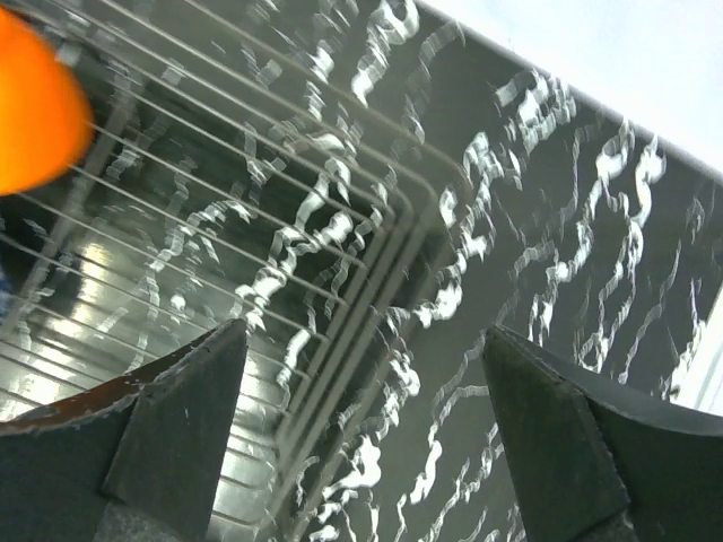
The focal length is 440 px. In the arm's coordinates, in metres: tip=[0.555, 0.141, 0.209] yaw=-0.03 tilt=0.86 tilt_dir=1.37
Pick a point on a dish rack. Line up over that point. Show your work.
Dish rack: at (232, 192)
Spot straight below the gripper: (314, 295)
Offset right in the picture ≈ -0.059 m
Offset up in the picture ≈ 0.076 m
Picture right, in the arm's axes = (cos(yaw), sin(yaw)) = (cos(-0.03), sin(-0.03)) = (1.000, -0.030)
Picture up, in the arm's axes = (-sin(yaw), cos(yaw)) = (0.030, 1.000)
Move = offset right * picture right + offset up * picture up = -0.059 * (1.000, -0.030) + 0.076 * (0.030, 1.000) = (-0.057, 0.078) m
Goal = tip + move = (0.555, 0.141) + (-0.057, 0.078) = (0.498, 0.219) m
Distance to move = sqrt((-0.057)^2 + 0.078^2) = 0.097 m
Lined up before the move (within 0.02 m)? 0.097 >= 0.02, so no
